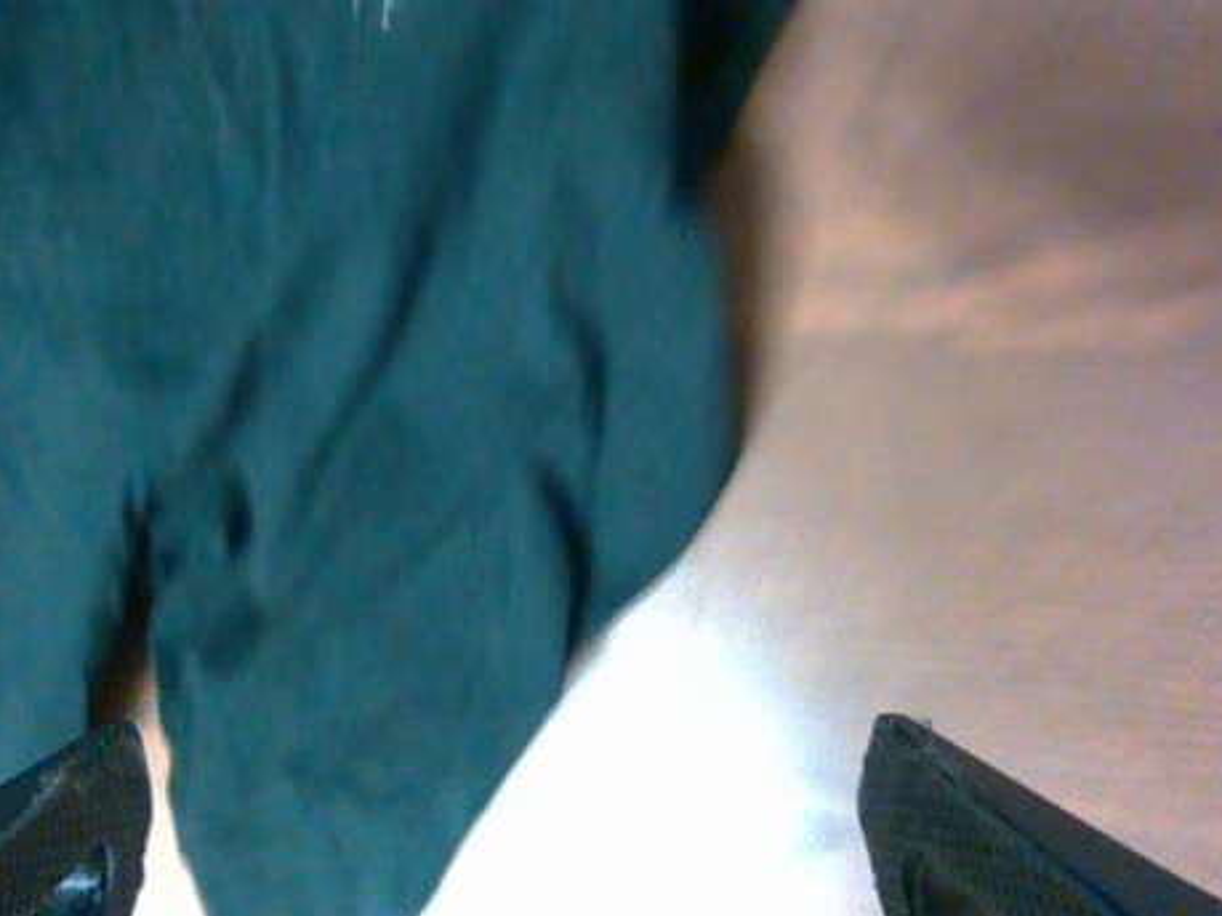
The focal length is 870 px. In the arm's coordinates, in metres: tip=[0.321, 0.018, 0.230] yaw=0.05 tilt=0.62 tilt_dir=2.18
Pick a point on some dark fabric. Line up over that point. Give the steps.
Dark fabric: at (288, 360)
Going straight down, the gripper lands at: (731, 626)
Gap right in the image ≈ -0.182 m
Gap up in the image ≈ 0.108 m
Image right, in the arm's axes = (cos(yaw), sin(yaw)) = (cos(0.05), sin(0.05)) = (0.999, 0.050)
Image up, in the arm's axes = (-sin(yaw), cos(yaw)) = (-0.050, 0.999)
Move = gap right × image right + gap up × image up = -0.182 × (0.999, 0.050) + 0.108 × (-0.050, 0.999) = (-0.187, 0.099) m
Goal = tip + move = (0.321, 0.018) + (-0.187, 0.099) = (0.134, 0.117) m
Distance to move = √((-0.187)² + 0.099²) = 0.212 m
Lined up already (within 0.02 m)? 0.212 ≥ 0.02, so no
